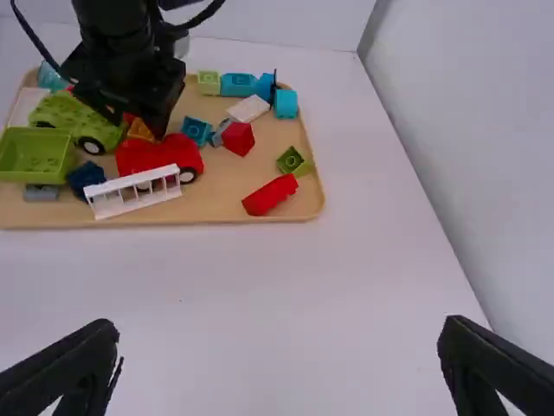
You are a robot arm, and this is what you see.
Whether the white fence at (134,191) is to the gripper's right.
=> nope
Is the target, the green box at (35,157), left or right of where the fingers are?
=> It's left for the green box at (35,157).
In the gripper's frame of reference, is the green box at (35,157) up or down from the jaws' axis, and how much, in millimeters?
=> Go 34 mm down.
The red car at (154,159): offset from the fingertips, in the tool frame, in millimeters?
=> Move 145 mm left, 43 mm down and 309 mm forward.
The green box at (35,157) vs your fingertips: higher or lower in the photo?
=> In the photo, the green box at (35,157) appears higher than the fingertips.
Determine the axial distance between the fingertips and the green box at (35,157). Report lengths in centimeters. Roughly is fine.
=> 29 cm along the approach axis.
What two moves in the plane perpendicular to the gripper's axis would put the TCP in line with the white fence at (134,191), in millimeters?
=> Go 158 mm left and 68 mm down.
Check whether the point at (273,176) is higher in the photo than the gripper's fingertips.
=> Yep.
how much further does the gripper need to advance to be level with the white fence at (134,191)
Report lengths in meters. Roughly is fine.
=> 0.27 m.
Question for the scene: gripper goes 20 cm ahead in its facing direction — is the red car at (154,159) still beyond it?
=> yep
